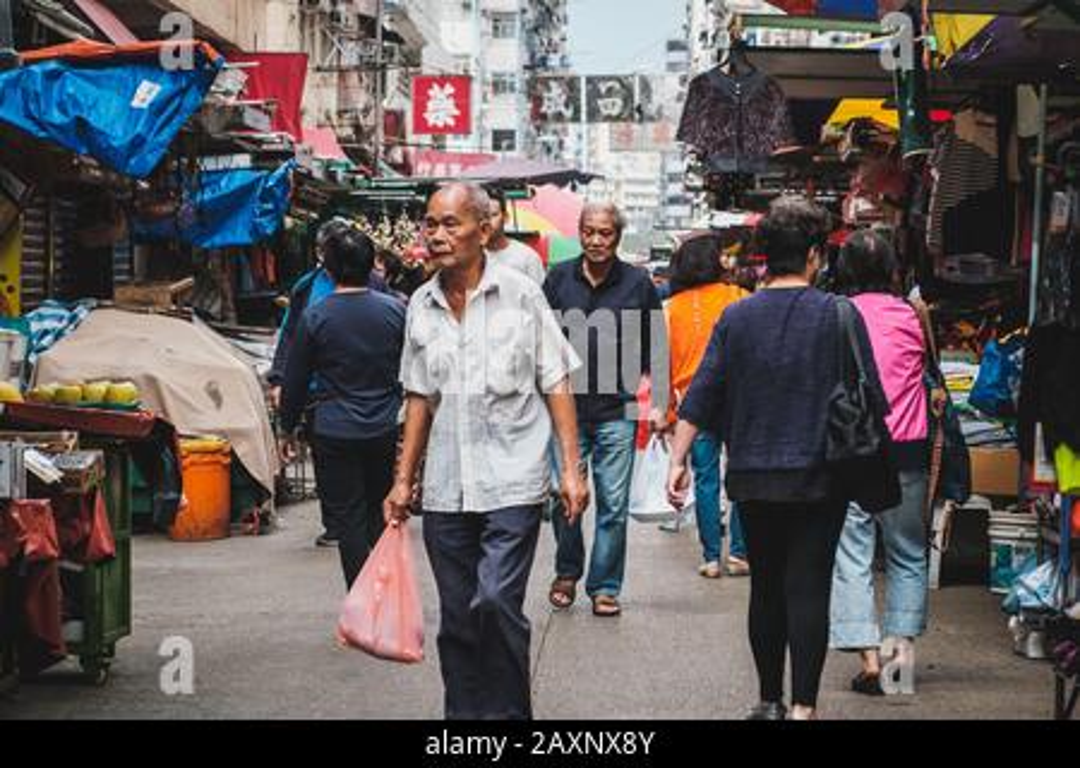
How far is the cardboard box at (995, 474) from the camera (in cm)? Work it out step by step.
Edge pixels: (995, 446), (995, 496)
Real span ≈ 28.3 cm
Span in the image = 496 - 446 = 50 px
Focal length ≈ 1740 px
Depth = focal length · real span / span in the image = 1740 · 28.3 / 50 = 984.8 cm
